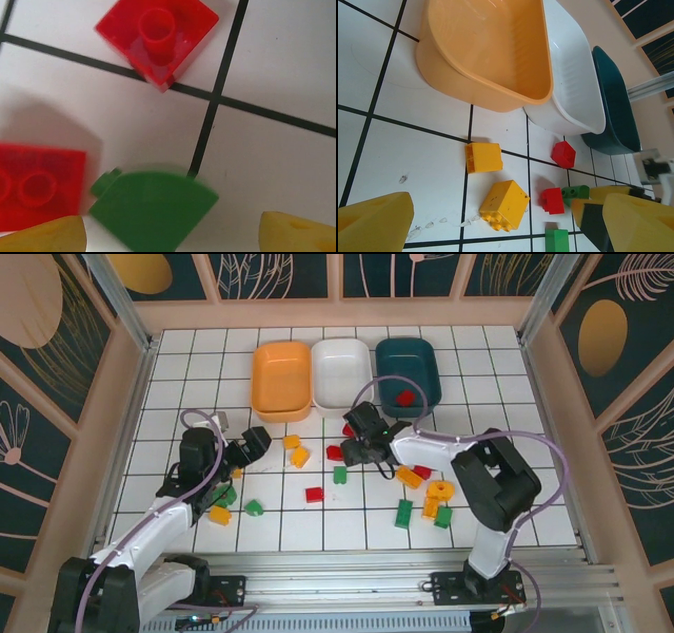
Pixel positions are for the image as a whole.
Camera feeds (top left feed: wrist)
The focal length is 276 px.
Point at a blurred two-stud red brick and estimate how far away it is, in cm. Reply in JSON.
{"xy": [12, 183], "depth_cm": 9.9}
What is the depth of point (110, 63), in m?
0.119
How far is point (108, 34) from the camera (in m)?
0.097
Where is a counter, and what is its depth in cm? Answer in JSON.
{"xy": [304, 48], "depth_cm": 11.5}
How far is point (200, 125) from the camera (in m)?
0.116
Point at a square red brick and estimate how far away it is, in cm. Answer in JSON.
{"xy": [156, 23], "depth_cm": 9.9}
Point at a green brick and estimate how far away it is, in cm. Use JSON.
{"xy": [150, 214], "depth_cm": 8.5}
